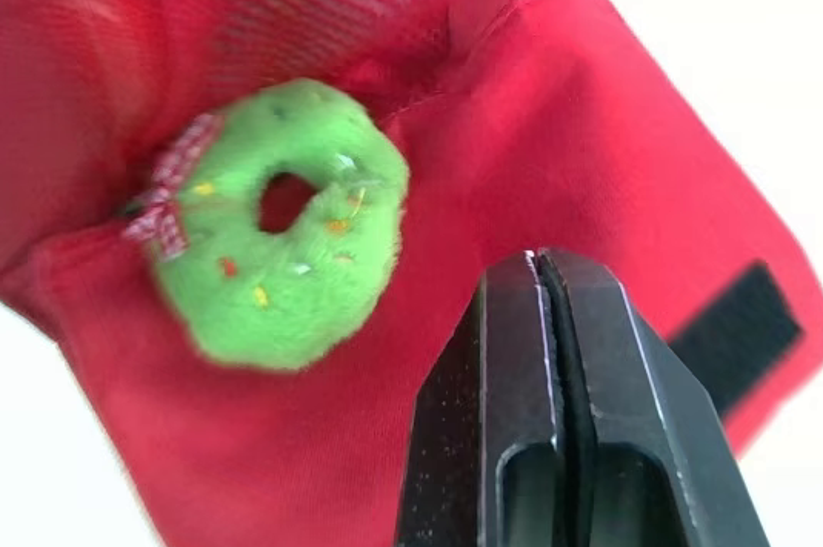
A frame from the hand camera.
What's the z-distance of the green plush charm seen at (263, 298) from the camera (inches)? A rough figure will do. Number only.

5

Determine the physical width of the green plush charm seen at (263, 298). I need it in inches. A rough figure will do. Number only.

2

